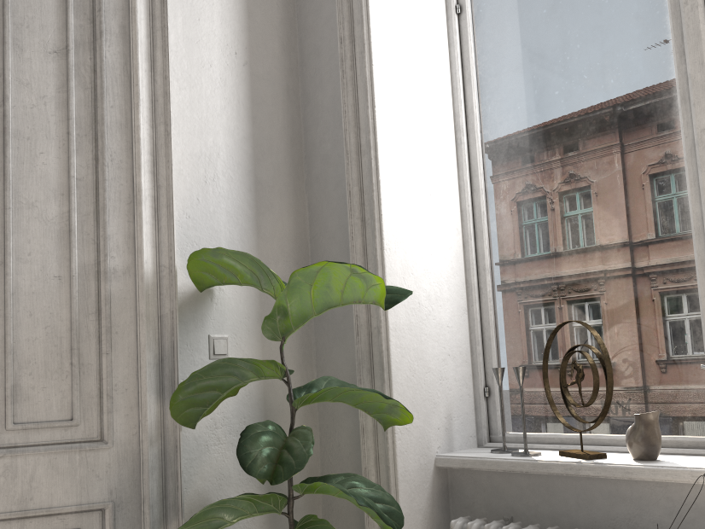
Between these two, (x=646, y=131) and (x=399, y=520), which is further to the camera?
(x=646, y=131)

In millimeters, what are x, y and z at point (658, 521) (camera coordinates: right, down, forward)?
(860, 724, 2141)

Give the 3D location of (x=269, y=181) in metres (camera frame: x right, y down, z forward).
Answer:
(-0.30, -0.30, 2.72)

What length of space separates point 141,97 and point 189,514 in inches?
51.2

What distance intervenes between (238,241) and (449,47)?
3.84 feet

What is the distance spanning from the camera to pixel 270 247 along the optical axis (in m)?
2.68

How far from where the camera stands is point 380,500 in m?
2.09

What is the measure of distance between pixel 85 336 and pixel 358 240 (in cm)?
95

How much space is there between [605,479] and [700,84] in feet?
4.00

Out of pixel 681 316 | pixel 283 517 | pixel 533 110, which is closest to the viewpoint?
pixel 681 316

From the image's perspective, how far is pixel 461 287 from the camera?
112 inches

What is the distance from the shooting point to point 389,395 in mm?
2491

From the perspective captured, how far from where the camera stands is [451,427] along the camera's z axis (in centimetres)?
269

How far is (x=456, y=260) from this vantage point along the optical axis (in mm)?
2851

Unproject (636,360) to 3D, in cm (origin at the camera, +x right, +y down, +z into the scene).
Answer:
(91, 31, 246)

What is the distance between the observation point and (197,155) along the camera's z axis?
2503mm

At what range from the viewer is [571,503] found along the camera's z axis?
91.4 inches

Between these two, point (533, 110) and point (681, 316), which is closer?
point (681, 316)

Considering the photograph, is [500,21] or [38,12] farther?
[500,21]

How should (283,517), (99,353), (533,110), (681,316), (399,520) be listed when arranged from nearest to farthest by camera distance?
(399,520) → (99,353) → (681,316) → (283,517) → (533,110)

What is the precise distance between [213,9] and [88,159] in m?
0.74

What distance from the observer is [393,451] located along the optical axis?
8.09ft

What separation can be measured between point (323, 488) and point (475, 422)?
905 millimetres
